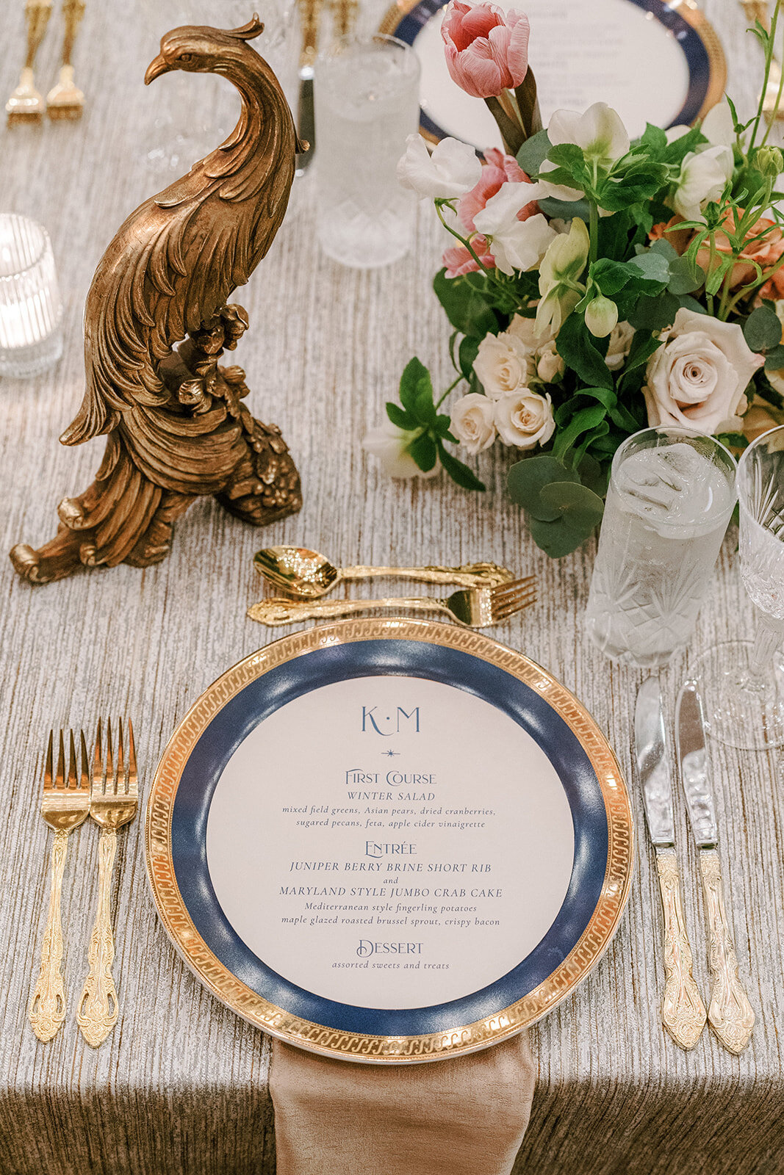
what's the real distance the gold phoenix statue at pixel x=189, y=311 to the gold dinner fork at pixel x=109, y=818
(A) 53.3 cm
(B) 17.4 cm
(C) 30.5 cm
C
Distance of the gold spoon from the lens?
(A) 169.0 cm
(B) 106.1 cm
B
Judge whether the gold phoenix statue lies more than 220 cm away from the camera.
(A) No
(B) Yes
A
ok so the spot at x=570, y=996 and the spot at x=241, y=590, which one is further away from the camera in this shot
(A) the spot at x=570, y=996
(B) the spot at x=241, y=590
B
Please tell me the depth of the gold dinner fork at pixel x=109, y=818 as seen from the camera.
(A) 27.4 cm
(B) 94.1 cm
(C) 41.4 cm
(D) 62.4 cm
B
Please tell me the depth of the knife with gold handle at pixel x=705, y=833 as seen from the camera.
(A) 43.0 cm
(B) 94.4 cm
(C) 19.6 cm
B
